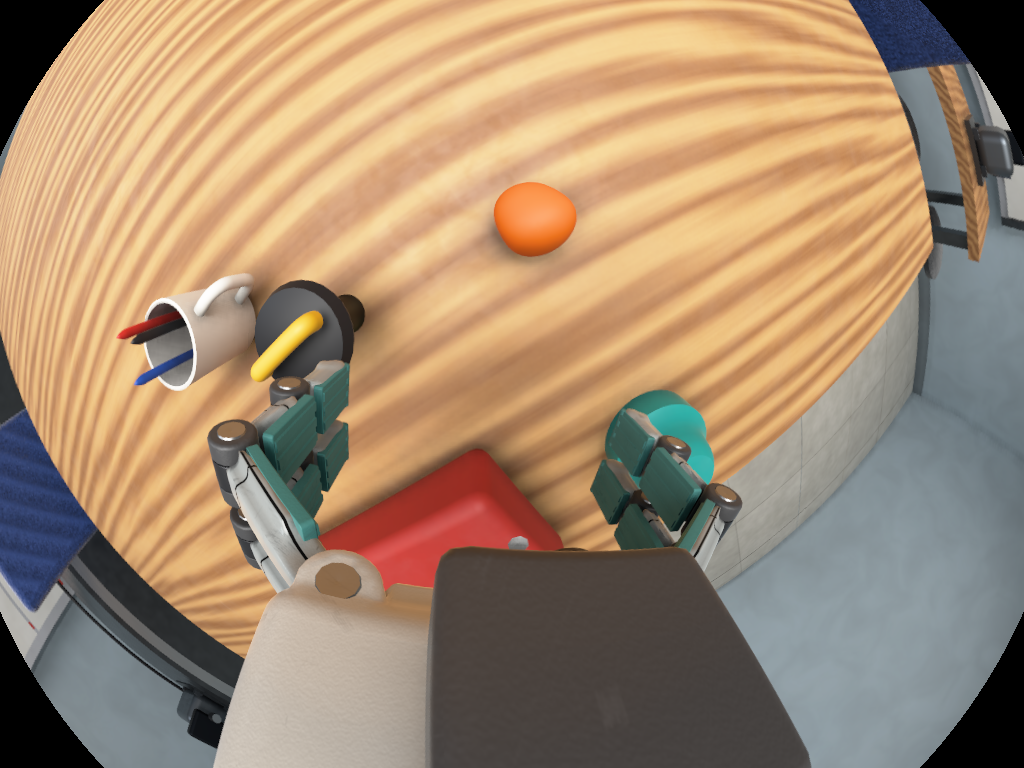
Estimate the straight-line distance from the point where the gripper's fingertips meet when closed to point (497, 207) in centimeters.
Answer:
16.8

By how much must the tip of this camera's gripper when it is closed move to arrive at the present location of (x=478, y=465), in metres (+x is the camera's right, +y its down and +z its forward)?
(-0.016, 0.050, 0.147)

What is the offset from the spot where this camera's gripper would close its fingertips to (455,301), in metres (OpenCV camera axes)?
(-0.035, -0.093, 0.131)

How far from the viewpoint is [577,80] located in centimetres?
21.2

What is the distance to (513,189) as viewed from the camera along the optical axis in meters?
0.216

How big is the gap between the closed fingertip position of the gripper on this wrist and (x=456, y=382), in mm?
164

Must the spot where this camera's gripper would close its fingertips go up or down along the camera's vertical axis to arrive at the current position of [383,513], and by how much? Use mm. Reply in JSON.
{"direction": "down", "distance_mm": 108}

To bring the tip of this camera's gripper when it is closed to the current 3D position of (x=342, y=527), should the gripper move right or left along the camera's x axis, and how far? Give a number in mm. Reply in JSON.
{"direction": "left", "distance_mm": 182}

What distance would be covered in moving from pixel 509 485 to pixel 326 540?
9.09 inches

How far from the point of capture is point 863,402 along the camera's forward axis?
1.510 m

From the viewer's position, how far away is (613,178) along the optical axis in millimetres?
251

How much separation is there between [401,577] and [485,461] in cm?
14.3

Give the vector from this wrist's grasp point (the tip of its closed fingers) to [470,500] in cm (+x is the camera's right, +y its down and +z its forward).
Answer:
(-1.9, 6.9, 10.7)

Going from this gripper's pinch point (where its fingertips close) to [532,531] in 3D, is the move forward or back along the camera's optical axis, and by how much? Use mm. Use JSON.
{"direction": "forward", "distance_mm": 149}

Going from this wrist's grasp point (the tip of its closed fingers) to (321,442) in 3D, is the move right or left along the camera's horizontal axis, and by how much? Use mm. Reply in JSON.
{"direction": "left", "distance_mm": 62}

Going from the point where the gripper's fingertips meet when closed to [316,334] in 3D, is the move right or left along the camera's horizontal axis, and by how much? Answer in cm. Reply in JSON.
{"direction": "left", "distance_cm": 10.3}

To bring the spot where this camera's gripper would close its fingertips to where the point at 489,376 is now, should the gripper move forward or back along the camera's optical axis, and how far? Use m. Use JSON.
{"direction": "forward", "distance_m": 0.159}

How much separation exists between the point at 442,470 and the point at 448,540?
75 millimetres

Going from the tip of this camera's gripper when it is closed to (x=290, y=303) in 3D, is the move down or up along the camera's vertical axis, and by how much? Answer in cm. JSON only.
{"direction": "up", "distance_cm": 7.1}

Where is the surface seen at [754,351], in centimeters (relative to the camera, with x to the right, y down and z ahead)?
(28.9, -3.9, 33.0)
